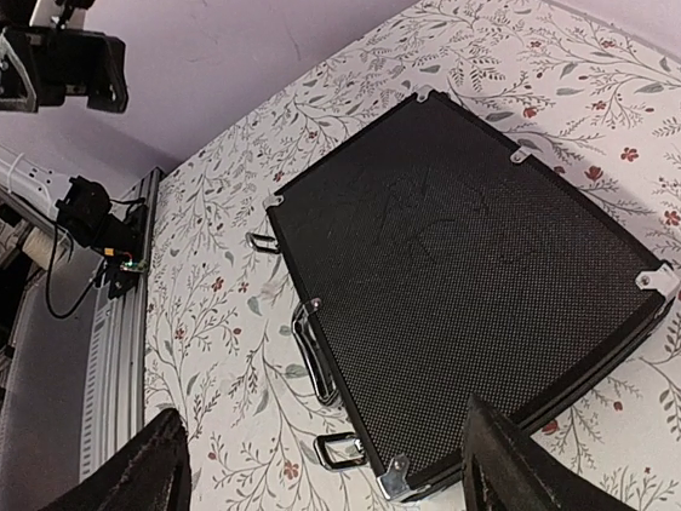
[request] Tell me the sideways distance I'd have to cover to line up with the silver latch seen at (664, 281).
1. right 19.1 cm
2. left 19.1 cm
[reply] 1
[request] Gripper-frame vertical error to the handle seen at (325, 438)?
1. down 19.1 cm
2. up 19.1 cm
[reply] 1
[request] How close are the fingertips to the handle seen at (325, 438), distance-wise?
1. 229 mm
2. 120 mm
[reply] 1
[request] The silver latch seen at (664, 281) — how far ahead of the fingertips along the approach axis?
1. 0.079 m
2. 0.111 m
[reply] 1
